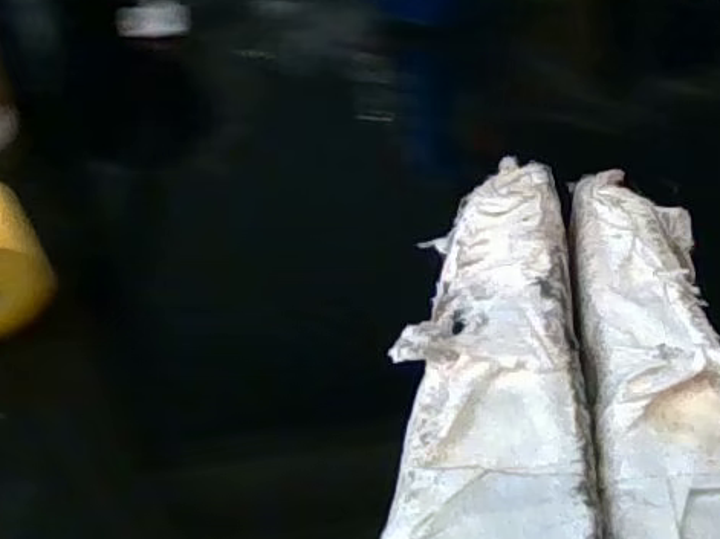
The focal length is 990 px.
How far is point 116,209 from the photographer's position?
18.05 inches

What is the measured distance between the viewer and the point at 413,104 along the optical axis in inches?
19.08

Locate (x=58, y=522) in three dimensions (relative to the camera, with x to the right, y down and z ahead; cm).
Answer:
(-10.0, 8.5, 34.4)

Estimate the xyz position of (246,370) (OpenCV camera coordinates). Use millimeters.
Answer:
(-42, 38, 381)

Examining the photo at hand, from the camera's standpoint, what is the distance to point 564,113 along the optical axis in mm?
465

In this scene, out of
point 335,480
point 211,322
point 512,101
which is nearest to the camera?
point 335,480

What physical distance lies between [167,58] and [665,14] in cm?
26.7

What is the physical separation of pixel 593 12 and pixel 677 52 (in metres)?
0.056

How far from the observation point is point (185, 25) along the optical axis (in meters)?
0.560

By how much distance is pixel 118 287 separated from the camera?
0.423 metres

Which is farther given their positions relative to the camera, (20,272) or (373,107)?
(373,107)

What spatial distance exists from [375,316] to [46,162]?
0.196 metres

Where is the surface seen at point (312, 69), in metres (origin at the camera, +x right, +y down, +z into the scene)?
(-0.023, -0.104, 0.516)

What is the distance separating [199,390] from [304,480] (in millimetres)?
61

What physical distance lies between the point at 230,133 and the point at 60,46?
135 millimetres

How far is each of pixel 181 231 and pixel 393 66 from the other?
0.478 feet

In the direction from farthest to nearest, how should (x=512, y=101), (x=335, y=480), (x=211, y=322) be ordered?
(x=512, y=101)
(x=211, y=322)
(x=335, y=480)

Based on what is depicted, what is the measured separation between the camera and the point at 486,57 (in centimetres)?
50.6

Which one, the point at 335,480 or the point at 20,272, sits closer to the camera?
the point at 335,480

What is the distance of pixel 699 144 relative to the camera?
43.7cm

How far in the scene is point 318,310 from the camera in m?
0.397

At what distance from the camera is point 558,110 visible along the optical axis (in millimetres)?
468
